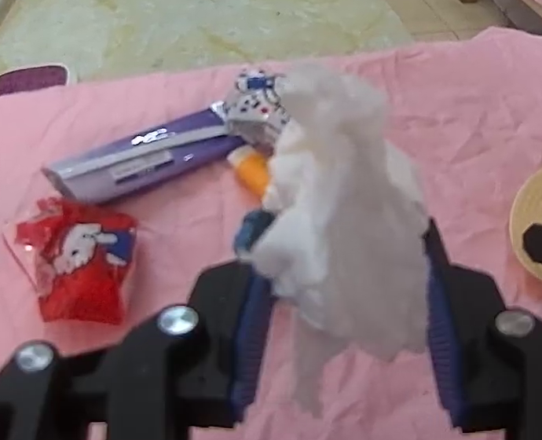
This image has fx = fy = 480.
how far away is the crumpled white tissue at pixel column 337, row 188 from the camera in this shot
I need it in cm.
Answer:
10.1 cm
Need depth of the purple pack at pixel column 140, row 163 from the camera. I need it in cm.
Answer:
24.3 cm
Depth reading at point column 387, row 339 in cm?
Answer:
9.7 cm
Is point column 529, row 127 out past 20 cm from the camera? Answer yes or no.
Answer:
yes
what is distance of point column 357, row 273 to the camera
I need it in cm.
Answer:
9.7 cm
